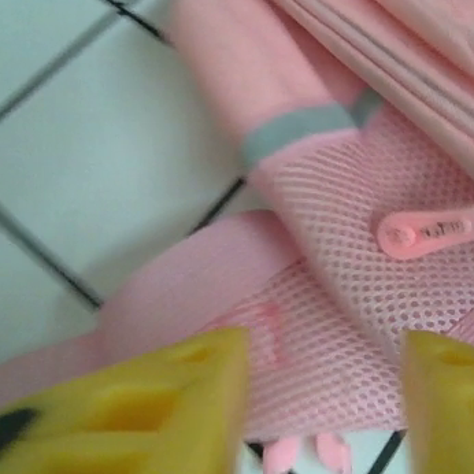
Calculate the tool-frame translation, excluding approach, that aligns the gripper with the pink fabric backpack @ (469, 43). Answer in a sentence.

That's 4.7 centimetres to the right and 2.9 centimetres up.

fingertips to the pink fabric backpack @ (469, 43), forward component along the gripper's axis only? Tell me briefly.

10.1 centimetres along the approach axis.

